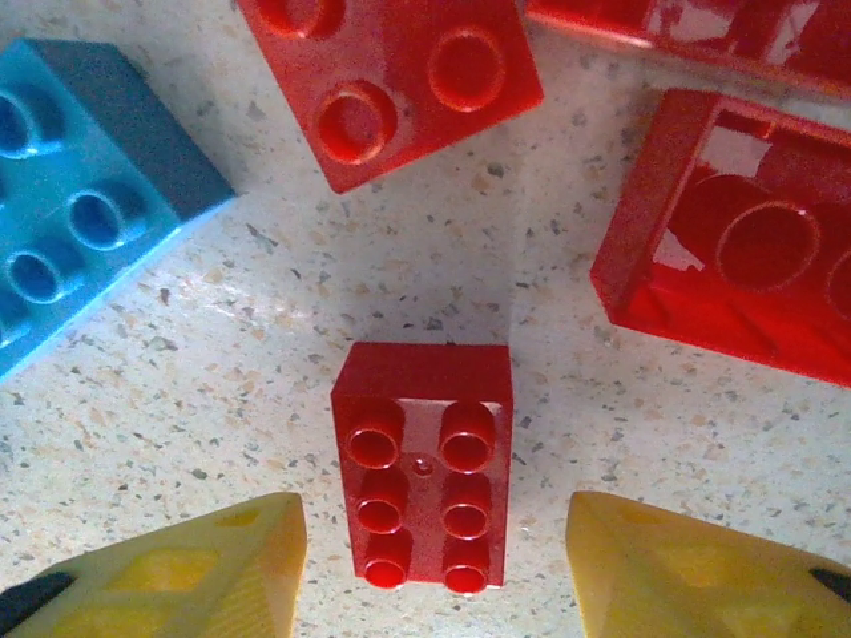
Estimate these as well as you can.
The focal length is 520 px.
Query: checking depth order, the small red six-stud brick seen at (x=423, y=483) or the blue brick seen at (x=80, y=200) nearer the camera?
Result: blue brick
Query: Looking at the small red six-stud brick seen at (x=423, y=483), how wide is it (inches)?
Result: 1.2
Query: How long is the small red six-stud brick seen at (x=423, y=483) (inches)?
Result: 2.0
